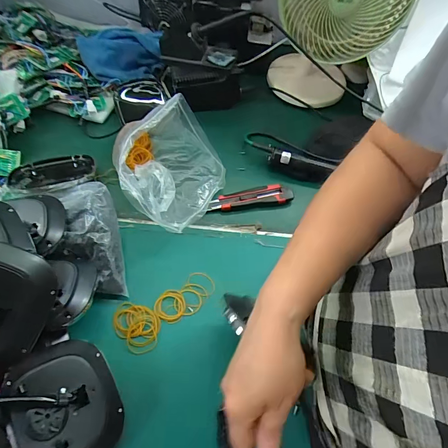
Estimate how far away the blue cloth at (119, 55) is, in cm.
71.5
